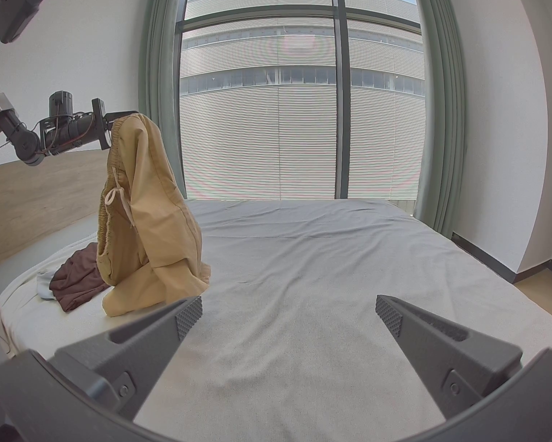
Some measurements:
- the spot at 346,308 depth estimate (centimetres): 43.5
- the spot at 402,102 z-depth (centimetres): 116.0
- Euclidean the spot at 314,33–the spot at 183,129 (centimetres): 144.2
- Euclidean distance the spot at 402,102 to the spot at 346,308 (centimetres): 164.1
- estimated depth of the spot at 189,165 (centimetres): 156.9
